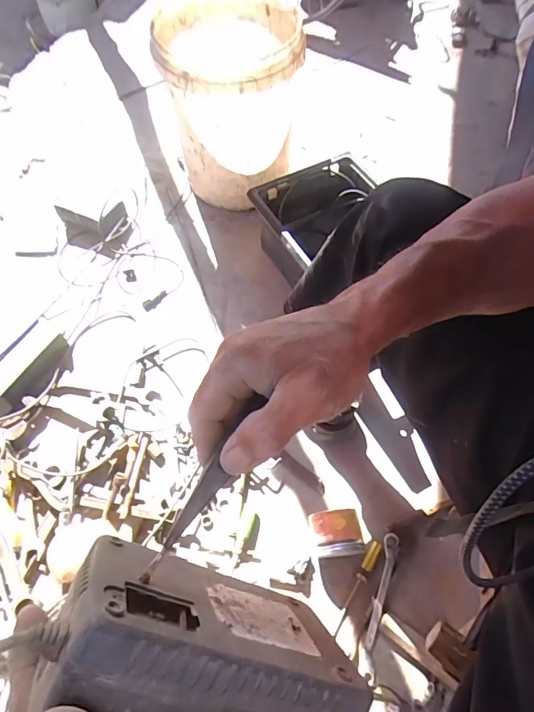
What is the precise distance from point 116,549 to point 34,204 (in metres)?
1.110

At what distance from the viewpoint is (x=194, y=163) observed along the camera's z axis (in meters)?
1.009

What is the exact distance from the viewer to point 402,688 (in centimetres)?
62.2

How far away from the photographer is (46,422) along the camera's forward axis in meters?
0.825

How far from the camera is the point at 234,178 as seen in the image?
1.002m

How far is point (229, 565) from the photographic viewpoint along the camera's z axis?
0.691 meters

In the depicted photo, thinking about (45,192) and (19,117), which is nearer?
(45,192)

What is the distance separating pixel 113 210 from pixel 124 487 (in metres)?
0.675

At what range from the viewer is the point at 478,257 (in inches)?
11.60

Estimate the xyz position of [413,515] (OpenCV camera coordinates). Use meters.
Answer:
(0.253, 0.277, 0.728)

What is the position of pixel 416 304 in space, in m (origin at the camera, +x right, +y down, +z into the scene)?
(0.096, -0.033, 0.273)

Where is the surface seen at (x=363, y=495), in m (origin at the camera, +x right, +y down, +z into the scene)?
(0.173, 0.251, 0.754)

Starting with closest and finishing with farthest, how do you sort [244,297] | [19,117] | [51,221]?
[244,297] < [51,221] < [19,117]

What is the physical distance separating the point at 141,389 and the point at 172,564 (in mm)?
617

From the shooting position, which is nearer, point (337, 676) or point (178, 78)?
point (337, 676)

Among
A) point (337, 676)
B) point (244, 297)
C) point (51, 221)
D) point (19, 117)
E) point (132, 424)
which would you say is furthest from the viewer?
point (19, 117)

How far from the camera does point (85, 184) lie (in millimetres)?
1065

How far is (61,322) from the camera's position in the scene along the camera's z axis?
2.949ft

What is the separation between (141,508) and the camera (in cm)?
69.9

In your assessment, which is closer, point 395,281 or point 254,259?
point 395,281

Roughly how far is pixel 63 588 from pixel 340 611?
438mm

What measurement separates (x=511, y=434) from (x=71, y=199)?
3.483ft

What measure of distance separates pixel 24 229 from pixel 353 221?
0.937 metres
